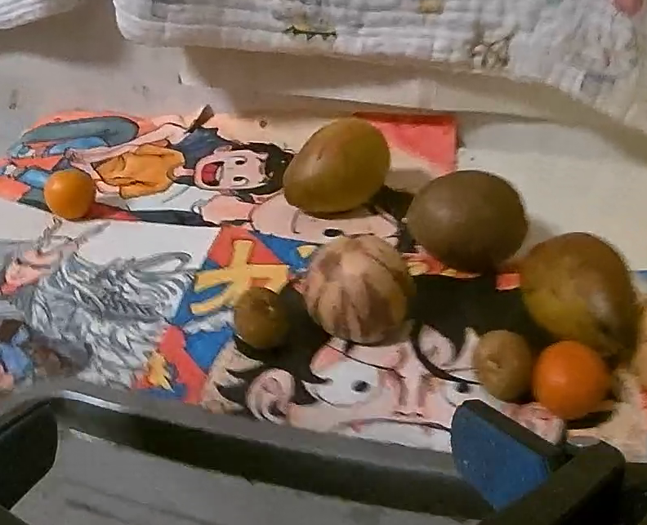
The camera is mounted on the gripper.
Question: How far into the scene is the small orange at (572, 380), counting from the camera? Use a full sentence.
Answer: In camera coordinates, the small orange at (572, 380) has a depth of 23.2 cm.

Question: Now determine: the metal tray at (247, 500) or the spot at (42, 71), which is farther from the camera? Use a full sentence.
Answer: When the metal tray at (247, 500) and the spot at (42, 71) are compared by camera distance, the farther is the spot at (42, 71).

Question: Estimate, in the real 3D scene, the distance from the spot at (42, 71) to the spot at (379, 274). Use a full sentence.
Answer: The direct distance between the spot at (42, 71) and the spot at (379, 274) works out to 40.7 cm.

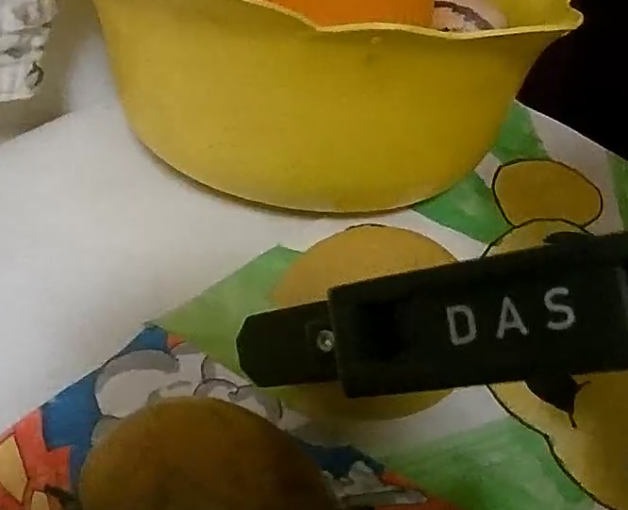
Question: How far into the scene is the spot at (475, 274), counting from the camera? Use a full sentence.
Answer: In camera coordinates, the spot at (475, 274) has a depth of 10.2 cm.

Question: Now determine: the yellow bowl at (307, 112) or the spot at (470, 360), which is farther from the camera? Use a full sentence.
Answer: When the yellow bowl at (307, 112) and the spot at (470, 360) are compared by camera distance, the farther is the yellow bowl at (307, 112).

Question: Estimate, in the real 3D scene, the distance from the yellow bowl at (307, 112) to the spot at (171, 410). Use a full sentence.
Answer: The direct distance between the yellow bowl at (307, 112) and the spot at (171, 410) works out to 12.2 cm.

